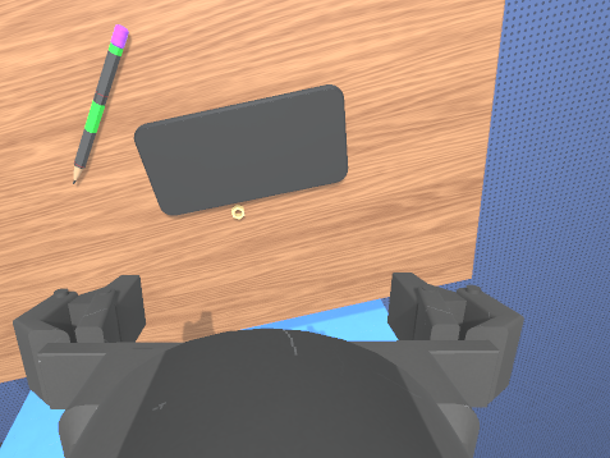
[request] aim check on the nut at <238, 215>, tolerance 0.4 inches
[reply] nope
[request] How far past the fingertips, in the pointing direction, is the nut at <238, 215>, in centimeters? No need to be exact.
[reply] around 15 centimeters
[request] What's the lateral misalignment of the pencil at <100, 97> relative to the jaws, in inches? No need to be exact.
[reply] left: 4 inches
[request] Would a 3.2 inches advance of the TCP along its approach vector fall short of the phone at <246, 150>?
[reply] yep
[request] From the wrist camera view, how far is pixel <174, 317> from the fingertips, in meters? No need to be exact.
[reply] around 0.22 meters
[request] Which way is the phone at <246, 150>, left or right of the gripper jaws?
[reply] left
